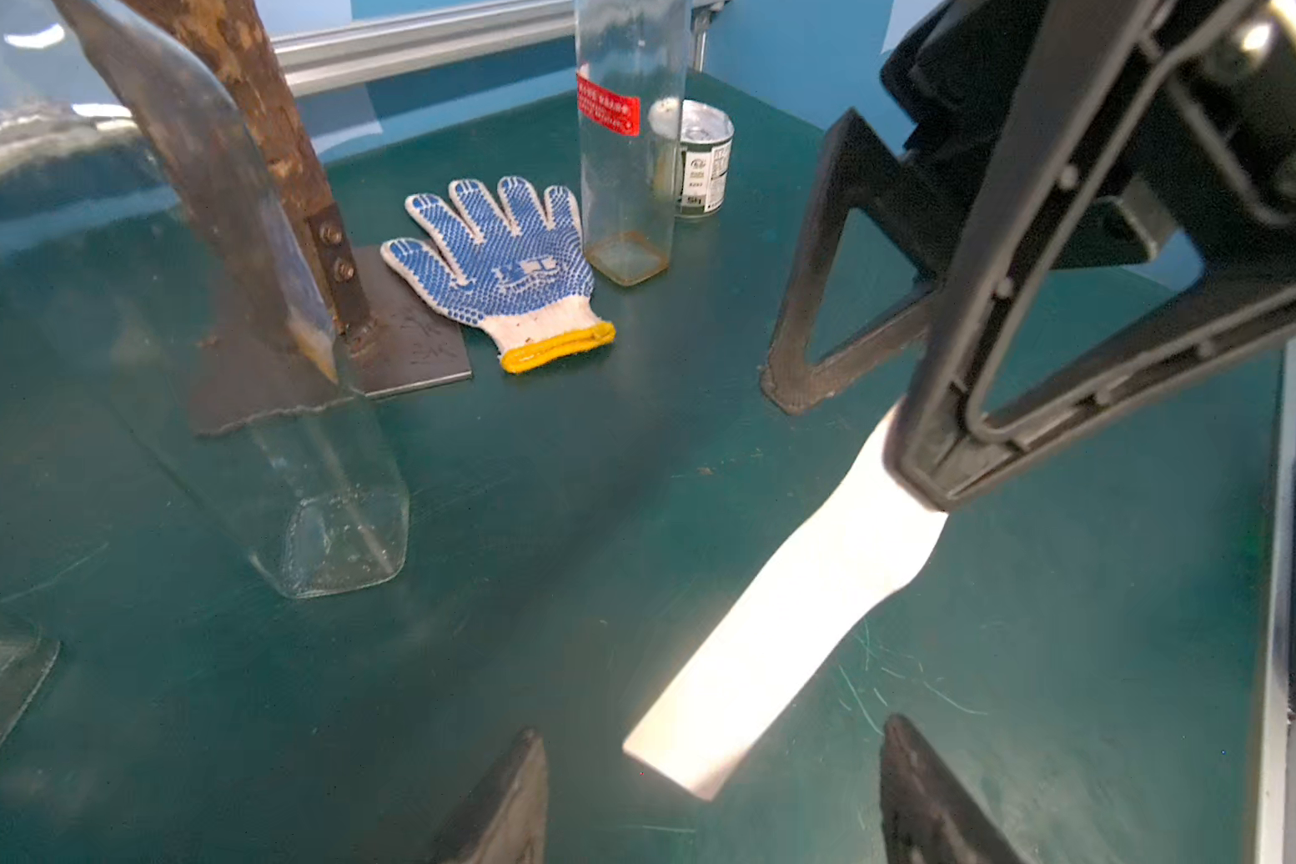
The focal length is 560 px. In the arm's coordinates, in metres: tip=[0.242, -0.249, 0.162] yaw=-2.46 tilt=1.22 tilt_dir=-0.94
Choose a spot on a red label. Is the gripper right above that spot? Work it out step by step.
Red label: pixel (630, 128)
Going straight down, the gripper lands at: (656, 857)
Error right in the image ~ -0.045 m
Error up in the image ~ 0.318 m
Image right, in the arm's axes = (cos(yaw), sin(yaw)) = (cos(-2.46), sin(-2.46)) = (-0.777, -0.630)
Image up, in the arm's axes = (-sin(yaw), cos(yaw)) = (0.630, -0.777)
Move = error right * image right + error up * image up = -0.045 * (-0.777, -0.630) + 0.318 * (0.630, -0.777) = (0.235, -0.219) m
Goal = tip + move = (0.242, -0.249) + (0.235, -0.219) = (0.477, -0.468) m
Length of the move = sqrt(0.235**2 + (-0.219)**2) = 0.321 m
Lined up (within 0.02 m)? 0.321 >= 0.02, so no
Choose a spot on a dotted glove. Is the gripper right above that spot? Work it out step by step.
Dotted glove: pixel (503, 267)
Going straight down, the gripper lands at: (656, 857)
Error right in the image ~ -0.126 m
Error up in the image ~ 0.298 m
Image right, in the arm's axes = (cos(yaw), sin(yaw)) = (cos(-2.46), sin(-2.46)) = (-0.777, -0.630)
Image up, in the arm's axes = (-sin(yaw), cos(yaw)) = (0.630, -0.777)
Move = error right * image right + error up * image up = -0.126 * (-0.777, -0.630) + 0.298 * (0.630, -0.777) = (0.286, -0.152) m
Goal = tip + move = (0.242, -0.249) + (0.286, -0.152) = (0.528, -0.401) m
Length of the move = sqrt(0.286**2 + (-0.152)**2) = 0.324 m
Lined up (within 0.02 m)? 0.324 >= 0.02, so no
